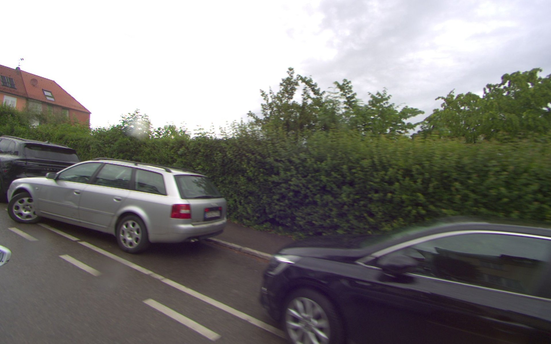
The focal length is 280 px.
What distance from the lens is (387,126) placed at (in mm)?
9206

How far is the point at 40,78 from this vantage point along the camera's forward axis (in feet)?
159

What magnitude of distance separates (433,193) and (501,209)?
109 centimetres

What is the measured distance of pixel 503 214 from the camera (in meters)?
4.81

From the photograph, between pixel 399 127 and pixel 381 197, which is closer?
pixel 381 197

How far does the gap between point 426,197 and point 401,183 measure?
1.75 feet

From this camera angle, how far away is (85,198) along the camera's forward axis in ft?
16.4

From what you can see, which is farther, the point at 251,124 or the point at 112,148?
the point at 112,148

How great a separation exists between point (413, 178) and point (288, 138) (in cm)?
330

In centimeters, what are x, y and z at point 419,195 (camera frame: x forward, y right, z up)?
(550, 277, -29)

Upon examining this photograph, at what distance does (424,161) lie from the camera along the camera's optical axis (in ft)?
19.0

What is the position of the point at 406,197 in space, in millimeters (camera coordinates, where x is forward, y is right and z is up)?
(5662, 2587, -342)

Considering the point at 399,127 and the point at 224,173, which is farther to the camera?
the point at 399,127

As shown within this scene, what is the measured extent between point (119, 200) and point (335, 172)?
14.6 feet

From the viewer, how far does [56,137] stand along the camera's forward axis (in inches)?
567

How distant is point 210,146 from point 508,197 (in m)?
7.47

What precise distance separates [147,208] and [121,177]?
2646 millimetres

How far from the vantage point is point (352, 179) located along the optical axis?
6.39 m

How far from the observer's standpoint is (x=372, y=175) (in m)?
6.22

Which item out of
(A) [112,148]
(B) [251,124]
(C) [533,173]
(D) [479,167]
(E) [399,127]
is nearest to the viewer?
(C) [533,173]

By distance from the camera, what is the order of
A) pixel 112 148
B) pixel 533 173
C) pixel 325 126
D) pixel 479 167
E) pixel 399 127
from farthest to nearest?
pixel 112 148 → pixel 399 127 → pixel 325 126 → pixel 479 167 → pixel 533 173

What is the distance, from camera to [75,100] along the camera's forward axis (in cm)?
5084

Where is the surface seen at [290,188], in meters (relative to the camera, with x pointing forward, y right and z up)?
(7.11, 0.35, -0.22)
